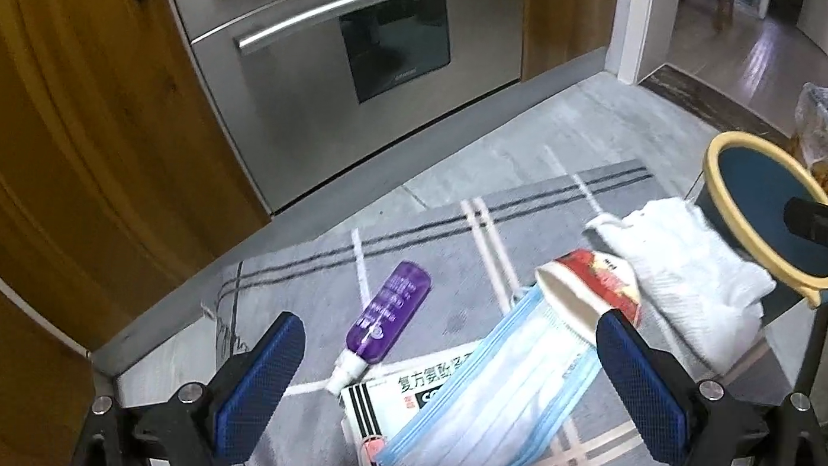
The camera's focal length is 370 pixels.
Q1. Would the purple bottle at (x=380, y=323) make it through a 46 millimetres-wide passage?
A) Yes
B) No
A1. A)

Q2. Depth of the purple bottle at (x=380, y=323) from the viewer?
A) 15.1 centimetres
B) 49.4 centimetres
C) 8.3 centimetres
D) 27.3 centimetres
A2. D)

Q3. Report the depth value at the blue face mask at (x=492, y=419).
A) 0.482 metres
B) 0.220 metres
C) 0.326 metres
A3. B)

